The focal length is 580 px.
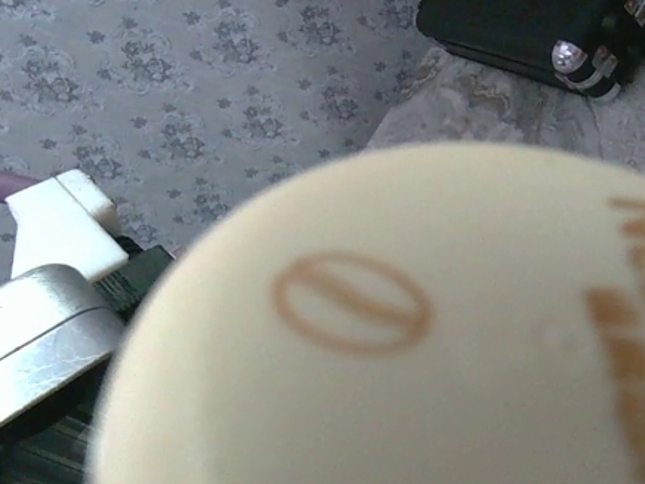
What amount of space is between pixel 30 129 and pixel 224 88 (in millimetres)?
187

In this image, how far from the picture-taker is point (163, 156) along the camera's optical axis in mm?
628

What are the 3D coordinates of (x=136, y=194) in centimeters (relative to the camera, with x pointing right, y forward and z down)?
(-19.8, 64.2, -5.0)

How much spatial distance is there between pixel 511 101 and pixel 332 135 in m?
0.244

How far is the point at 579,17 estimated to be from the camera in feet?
1.168

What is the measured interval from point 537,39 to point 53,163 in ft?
1.536

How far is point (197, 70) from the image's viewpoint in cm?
59.0

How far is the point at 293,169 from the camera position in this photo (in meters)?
0.681

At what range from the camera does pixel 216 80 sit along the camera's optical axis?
1.974ft

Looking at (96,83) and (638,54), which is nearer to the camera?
(638,54)

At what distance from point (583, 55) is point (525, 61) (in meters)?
0.047

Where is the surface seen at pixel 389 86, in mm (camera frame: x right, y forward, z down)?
(77, 657, -175)

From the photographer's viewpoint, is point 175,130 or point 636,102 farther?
point 175,130

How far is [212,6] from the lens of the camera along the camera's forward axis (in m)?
0.563

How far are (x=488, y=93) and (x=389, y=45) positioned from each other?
17.2cm

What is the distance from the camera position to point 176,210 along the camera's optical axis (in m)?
0.667

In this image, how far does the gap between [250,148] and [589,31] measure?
38.9cm

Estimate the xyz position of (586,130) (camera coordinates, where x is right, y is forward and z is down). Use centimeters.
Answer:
(18.9, 40.1, -8.0)

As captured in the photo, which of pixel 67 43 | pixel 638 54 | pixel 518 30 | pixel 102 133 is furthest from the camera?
pixel 102 133

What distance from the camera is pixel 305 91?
0.633 m

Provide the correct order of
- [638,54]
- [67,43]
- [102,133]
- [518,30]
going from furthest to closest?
1. [102,133]
2. [67,43]
3. [518,30]
4. [638,54]

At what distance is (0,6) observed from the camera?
0.518 m

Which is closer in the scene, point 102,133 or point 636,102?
point 636,102
